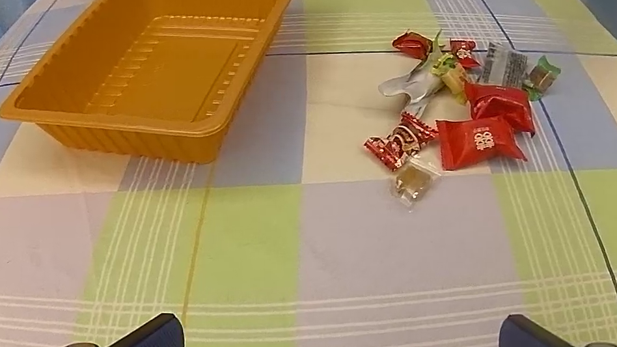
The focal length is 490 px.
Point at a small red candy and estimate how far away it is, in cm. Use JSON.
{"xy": [468, 142], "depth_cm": 36.0}
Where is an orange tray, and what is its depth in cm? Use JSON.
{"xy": [153, 71], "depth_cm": 44.7}
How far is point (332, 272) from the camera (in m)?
0.309
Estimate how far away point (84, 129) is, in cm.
33.9
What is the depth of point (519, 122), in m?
0.378
